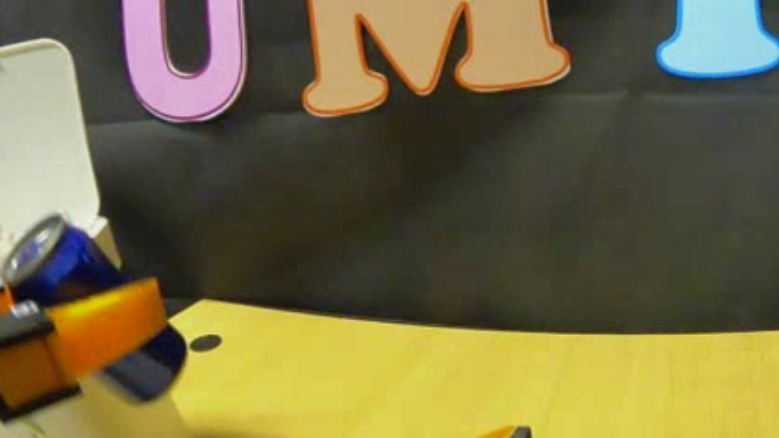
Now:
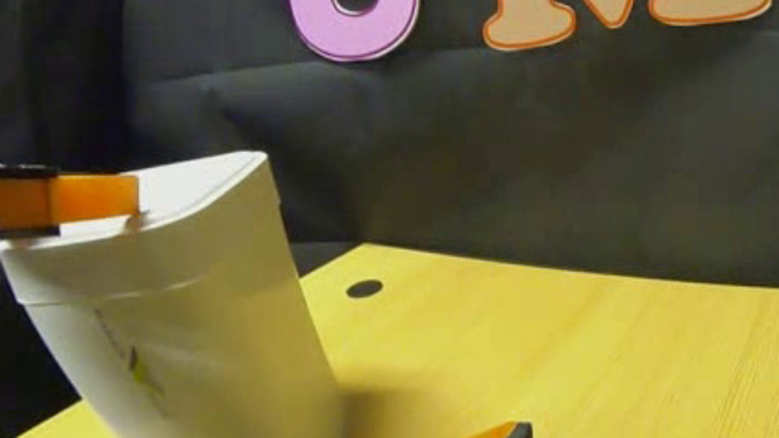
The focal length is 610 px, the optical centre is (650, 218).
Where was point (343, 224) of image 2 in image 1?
[182, 281]
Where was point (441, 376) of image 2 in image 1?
[282, 421]
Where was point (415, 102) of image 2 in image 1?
[242, 163]
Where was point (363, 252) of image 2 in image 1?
[202, 308]
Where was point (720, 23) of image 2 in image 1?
[521, 88]
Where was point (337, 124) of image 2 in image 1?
[170, 183]
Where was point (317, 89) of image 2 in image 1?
[151, 149]
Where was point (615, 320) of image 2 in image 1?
[433, 371]
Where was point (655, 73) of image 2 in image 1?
[464, 135]
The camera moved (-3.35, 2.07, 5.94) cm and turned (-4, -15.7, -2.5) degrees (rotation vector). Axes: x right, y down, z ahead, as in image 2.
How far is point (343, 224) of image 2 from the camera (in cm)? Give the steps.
Same point in image 1: (182, 281)
Lens distortion: too large to triangulate
Depth by eye: about 91.5 cm
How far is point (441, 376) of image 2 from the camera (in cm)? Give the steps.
Same point in image 1: (282, 421)
Lens distortion: too large to triangulate
Depth by eye: about 56.2 cm
